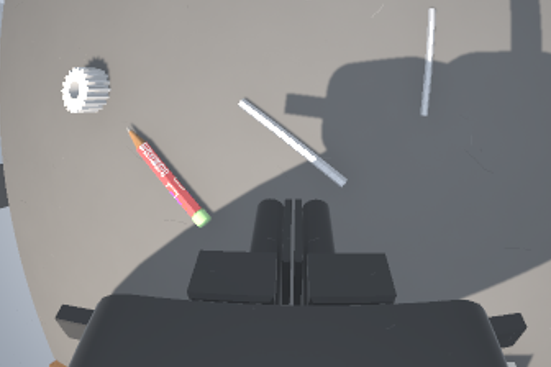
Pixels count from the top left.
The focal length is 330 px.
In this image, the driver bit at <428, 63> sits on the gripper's right.
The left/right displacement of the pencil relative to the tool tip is 8 centimeters left.
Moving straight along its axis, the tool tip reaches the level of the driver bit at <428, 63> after 9 centimeters.
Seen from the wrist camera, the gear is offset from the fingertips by 15 centimeters left.
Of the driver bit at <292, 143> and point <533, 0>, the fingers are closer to the driver bit at <292, 143>.
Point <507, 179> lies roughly 14 centimeters from the fingertips.
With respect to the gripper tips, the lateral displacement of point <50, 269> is 28 centimeters left.
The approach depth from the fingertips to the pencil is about 10 centimeters.
